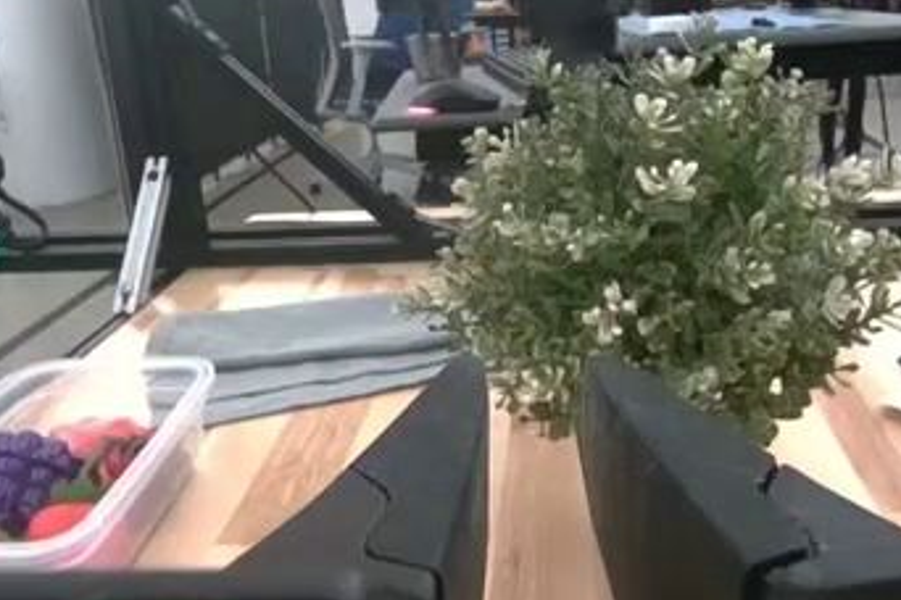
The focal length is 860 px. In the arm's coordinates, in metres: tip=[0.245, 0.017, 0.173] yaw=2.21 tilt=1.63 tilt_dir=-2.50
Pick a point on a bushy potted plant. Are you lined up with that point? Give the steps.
Bushy potted plant: at (662, 238)
Spot straight below the gripper: below the picture
Error right in the picture ≈ 0.059 m
Error up in the picture ≈ 0.183 m
Picture right, in the arm's axes = (cos(yaw), sin(yaw)) = (cos(2.21), sin(2.21)) = (-0.597, 0.803)
Picture up, in the arm's axes = (-sin(yaw), cos(yaw)) = (-0.803, -0.597)
Move = error right * picture right + error up * picture up = 0.059 * (-0.597, 0.803) + 0.183 * (-0.803, -0.597) = (-0.182, -0.062) m
Goal = tip + move = (0.245, 0.017) + (-0.182, -0.062) = (0.063, -0.045) m
Length of the move = sqrt((-0.182)^2 + (-0.062)^2) = 0.192 m
Lined up (within 0.02 m)? 0.192 >= 0.02, so no
